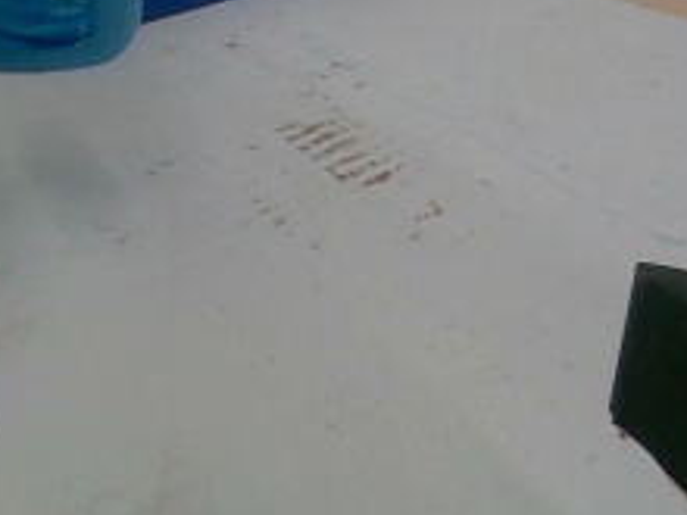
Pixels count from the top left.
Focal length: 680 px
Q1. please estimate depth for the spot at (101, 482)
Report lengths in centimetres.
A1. 18.4 cm

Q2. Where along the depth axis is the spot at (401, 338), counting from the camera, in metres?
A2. 0.226 m

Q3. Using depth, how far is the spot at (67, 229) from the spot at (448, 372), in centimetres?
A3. 16.4 cm

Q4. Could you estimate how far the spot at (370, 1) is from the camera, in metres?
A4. 0.448 m

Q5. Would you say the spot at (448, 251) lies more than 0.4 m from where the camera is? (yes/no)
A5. no

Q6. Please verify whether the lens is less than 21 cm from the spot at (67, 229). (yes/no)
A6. no

